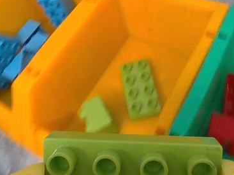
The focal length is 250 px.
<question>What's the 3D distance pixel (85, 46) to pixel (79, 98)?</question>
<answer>5.7 cm</answer>
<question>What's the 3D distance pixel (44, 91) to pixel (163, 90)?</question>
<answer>11.8 cm</answer>
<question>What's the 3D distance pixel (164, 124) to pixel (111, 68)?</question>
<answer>13.7 cm</answer>
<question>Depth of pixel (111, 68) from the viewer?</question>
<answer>28.5 cm</answer>
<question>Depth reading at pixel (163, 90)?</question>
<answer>25.7 cm</answer>
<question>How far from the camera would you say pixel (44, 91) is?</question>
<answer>21.5 cm</answer>
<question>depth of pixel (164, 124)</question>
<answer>16.1 cm</answer>
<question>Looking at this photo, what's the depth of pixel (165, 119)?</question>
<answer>16.3 cm</answer>
